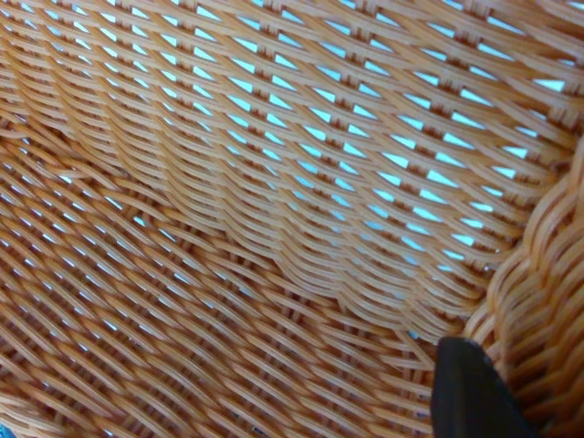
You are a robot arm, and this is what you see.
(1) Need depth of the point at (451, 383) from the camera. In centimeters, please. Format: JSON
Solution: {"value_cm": 10.5}
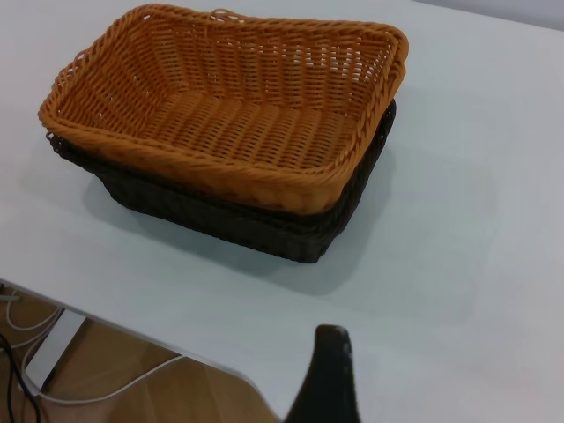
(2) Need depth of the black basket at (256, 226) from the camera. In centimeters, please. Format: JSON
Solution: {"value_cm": 46.3}
